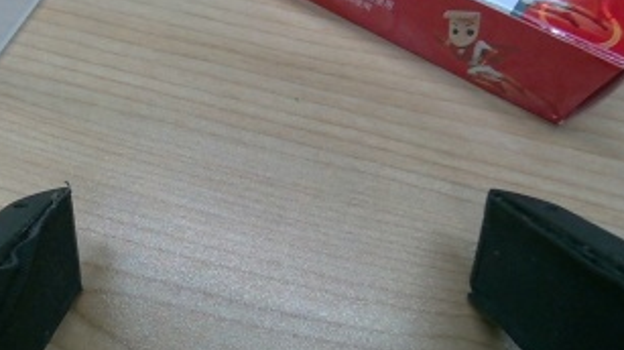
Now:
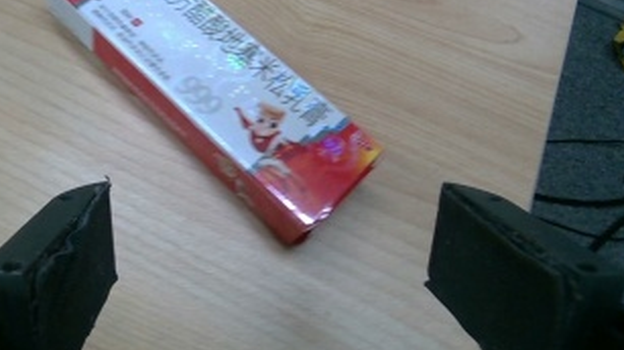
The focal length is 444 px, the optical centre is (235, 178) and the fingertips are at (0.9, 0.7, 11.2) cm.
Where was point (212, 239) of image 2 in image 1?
[450, 129]
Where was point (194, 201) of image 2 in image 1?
[413, 91]
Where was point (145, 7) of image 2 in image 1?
out of view
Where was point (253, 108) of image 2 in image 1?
out of view
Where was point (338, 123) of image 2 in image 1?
out of view
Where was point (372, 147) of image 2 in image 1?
out of view
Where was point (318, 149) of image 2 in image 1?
out of view
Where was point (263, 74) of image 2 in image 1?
out of view
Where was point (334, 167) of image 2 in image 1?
out of view
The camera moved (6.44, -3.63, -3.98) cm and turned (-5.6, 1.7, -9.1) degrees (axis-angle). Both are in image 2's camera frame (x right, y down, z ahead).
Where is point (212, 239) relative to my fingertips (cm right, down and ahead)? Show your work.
In image 1: (450, 129)
Lens distortion: small
Without the rotation = (450, 129) rotated by (5.6, -1.7, 9.1) degrees = (445, 119)
Parallax in x = 445 - 212 = 233 px
Pixels from centre = 445 - 235 = 210 px
Depth = (focal length × move right - pixels from centre × move ahead) / parallax = (444 × 6.44 - 210 × (-3.98)) / 233 = (2859.36 - (-835.8)) / 233 = 3695.16 / 233 = 15.9 cm
Right of the camera = (x - centre x) × depth / focal length = (212 - 235) × 15.9 / 444 = -0.8 cm
Down from the camera = (y - centre y) × depth / focal length = (239 - 178) × 15.9 / 444 = 2.2 cm
From the fingertips = (right, down, depth) - fingertips = (-0.8, 2.2, 15.9) - (0.9, 0.7, 11.2) = (-1.7, 1.5, 4.7) cm
Between the fingers? no
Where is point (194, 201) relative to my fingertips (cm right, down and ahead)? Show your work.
In image 1: (413, 91)
Lens distortion: small
Without the rotation = (413, 91) rotated by (5.6, -1.7, 9.1) degrees = (416, 75)
Parallax in x = 416 - 194 = 222 px
Pixels from centre = 416 - 235 = 181 px
Depth = (focal length × move right - pixels from centre × move ahead) / parallax = (444 × 6.44 - 181 × (-3.98)) / 222 = (2859.36 - (-720.38)) / 222 = 3579.74 / 222 = 16.1 cm
Right of the camera = (x - centre x) × depth / focal length = (194 - 235) × 16.1 / 444 = -1.5 cm
Down from the camera = (y - centre y) × depth / focal length = (201 - 178) × 16.1 / 444 = 0.8 cm
From the fingertips = (right, down, depth) - fingertips = (-1.5, 0.8, 16.1) - (0.9, 0.7, 11.2) = (-2.4, 0.1, 4.9) cm
Between the fingers? no
